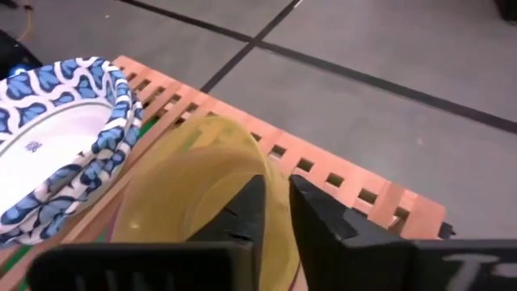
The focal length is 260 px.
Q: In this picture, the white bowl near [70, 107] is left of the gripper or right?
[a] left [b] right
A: a
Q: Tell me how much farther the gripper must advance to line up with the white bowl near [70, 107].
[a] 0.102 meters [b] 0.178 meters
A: b
